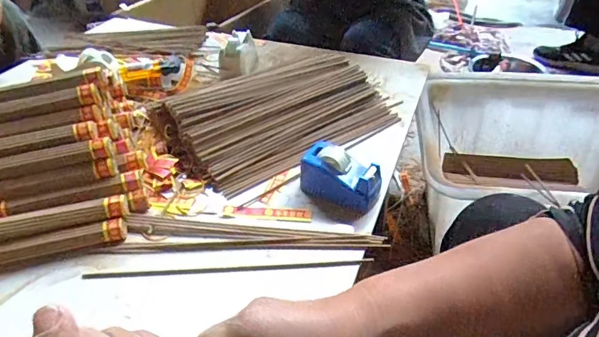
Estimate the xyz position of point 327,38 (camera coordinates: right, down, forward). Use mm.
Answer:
(73, -345, 1100)

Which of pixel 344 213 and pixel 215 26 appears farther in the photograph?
pixel 215 26

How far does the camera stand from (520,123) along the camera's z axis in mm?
1016

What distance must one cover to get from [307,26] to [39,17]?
5.842 feet

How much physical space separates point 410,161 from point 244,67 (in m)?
0.640

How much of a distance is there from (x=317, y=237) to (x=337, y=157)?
103 millimetres

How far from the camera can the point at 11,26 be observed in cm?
101.8

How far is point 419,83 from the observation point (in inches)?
29.59

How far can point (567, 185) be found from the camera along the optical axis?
38.67 inches

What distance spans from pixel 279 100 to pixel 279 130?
0.184ft

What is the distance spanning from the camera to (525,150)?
105.2cm

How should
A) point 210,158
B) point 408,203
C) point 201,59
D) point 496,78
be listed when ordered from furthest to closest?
point 408,203 → point 496,78 → point 201,59 → point 210,158

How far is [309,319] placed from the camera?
0.823ft

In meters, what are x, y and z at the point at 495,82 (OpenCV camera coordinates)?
(0.468, -0.205, 0.987)

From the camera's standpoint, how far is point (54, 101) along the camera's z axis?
1.738 ft

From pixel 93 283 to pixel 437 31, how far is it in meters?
1.741

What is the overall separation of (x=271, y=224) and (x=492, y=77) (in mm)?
745

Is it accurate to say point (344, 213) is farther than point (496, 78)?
No

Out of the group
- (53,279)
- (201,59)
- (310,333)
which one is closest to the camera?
(310,333)

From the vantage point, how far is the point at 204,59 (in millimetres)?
861

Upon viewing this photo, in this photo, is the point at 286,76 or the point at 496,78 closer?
the point at 286,76

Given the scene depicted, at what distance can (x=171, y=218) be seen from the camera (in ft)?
1.678

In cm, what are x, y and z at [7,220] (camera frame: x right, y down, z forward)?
(-32.4, 5.8, 46.0)
